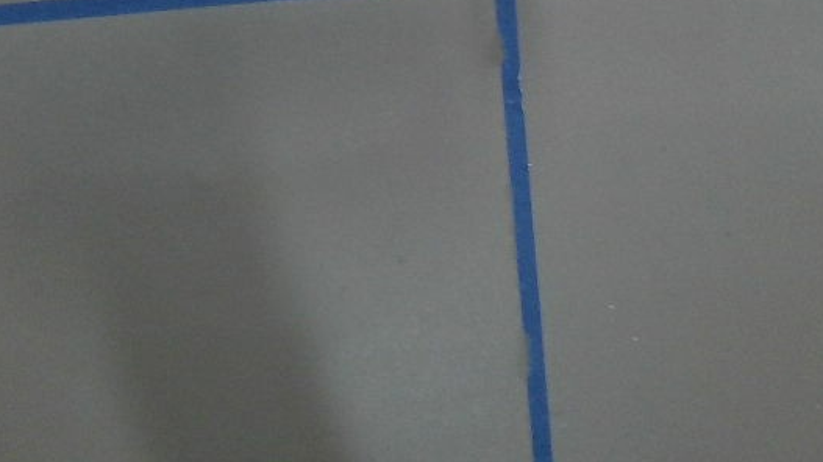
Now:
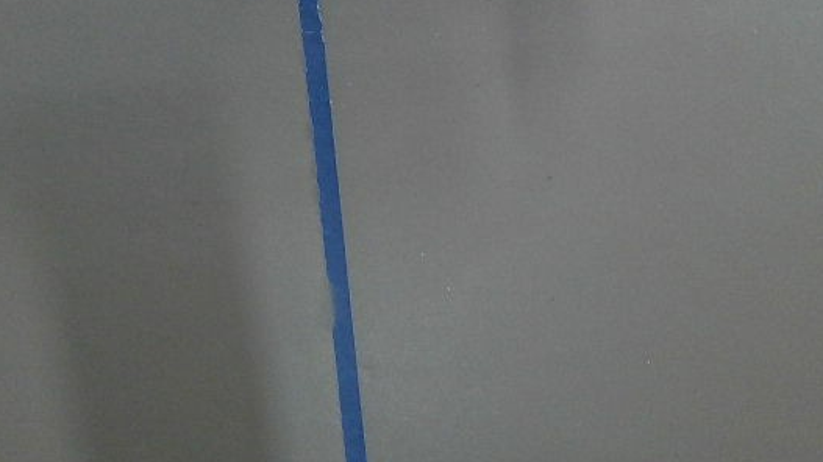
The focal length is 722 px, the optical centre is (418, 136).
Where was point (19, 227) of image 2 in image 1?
[240, 282]
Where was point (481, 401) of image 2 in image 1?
[664, 446]
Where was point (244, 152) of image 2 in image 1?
[449, 212]
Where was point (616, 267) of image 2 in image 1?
[788, 318]
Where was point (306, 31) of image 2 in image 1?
[508, 101]
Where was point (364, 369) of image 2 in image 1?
[556, 415]
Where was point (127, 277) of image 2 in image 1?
[339, 329]
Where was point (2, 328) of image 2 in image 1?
[221, 378]
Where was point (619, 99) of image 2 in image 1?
[792, 161]
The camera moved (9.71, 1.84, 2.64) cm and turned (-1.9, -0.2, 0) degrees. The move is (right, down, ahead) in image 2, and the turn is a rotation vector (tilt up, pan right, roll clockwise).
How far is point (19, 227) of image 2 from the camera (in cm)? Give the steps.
In image 1: (240, 282)
Lens distortion: small
Corrected for the turn = (240, 282) rotated by (1.9, 0.2, 0) degrees = (244, 257)
Disparity in x = 244 - 19 = 225 px
Pixels from centre = 244 - 418 = -174 px
Depth = (focal length × move right - pixels from centre × move ahead) / disparity = (722 × 9.71 - (-174) × 2.64) / 225 = (7010.62 - (-459.36)) / 225 = 7469.98 / 225 = 33.2 cm
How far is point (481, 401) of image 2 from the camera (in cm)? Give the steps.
In image 1: (664, 446)
Lens distortion: small
Corrected for the turn = (664, 446) rotated by (1.9, 0.2, 0) degrees = (663, 418)
Disparity in x = 663 - 481 = 182 px
Pixels from centre = 663 - 418 = 245 px
Depth = (focal length × move right - pixels from centre × move ahead) / disparity = (722 × 9.71 - 245 × 2.64) / 182 = (7010.62 - 646.8) / 182 = 6363.82 / 182 = 35.0 cm
